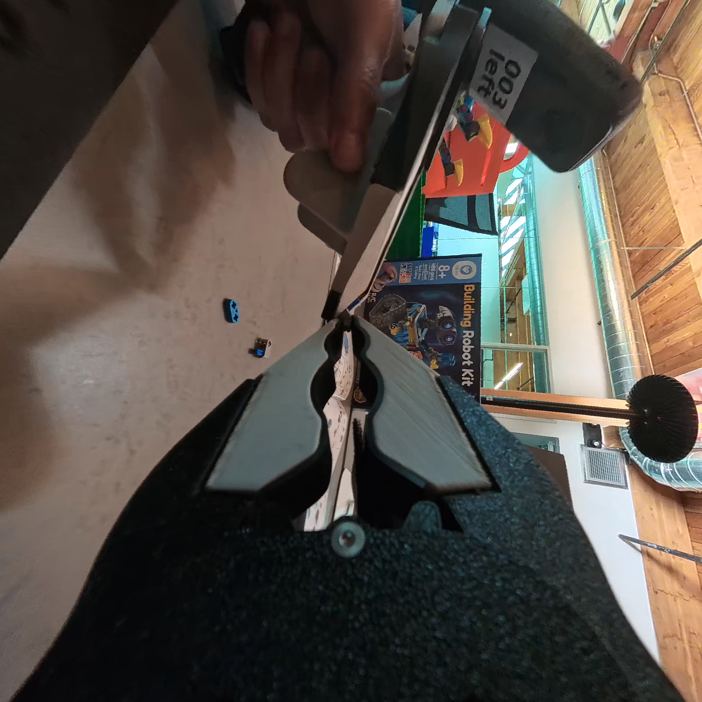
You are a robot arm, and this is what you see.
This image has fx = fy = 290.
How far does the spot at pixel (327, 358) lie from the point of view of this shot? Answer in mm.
It's roughly 104 mm from the lens.
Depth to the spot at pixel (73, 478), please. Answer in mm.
About 109 mm from the camera.
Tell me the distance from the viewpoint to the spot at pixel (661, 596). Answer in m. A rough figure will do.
That's 2.77 m.
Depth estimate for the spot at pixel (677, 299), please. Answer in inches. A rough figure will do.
Estimated at 128 in.
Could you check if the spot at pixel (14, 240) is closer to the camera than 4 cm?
No
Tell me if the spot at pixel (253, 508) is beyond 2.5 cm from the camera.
Yes
